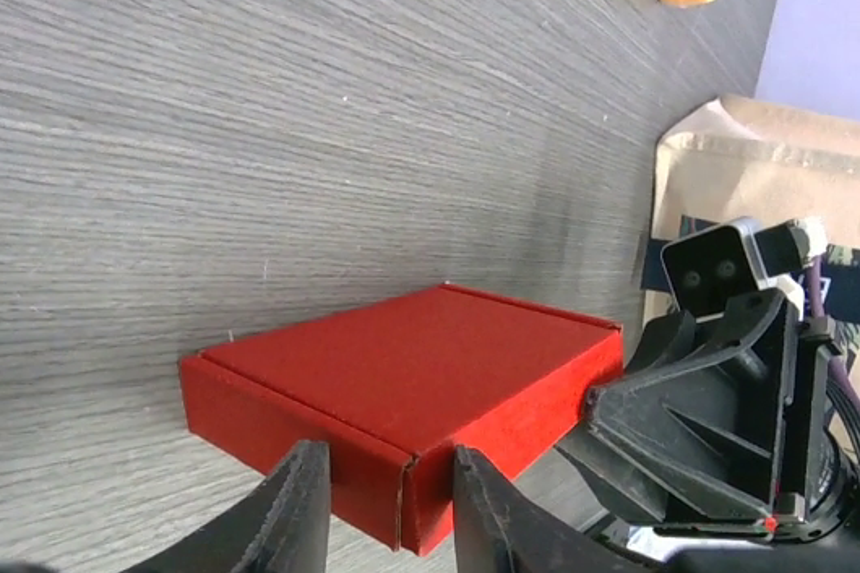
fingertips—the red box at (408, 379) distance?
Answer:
around 28 mm
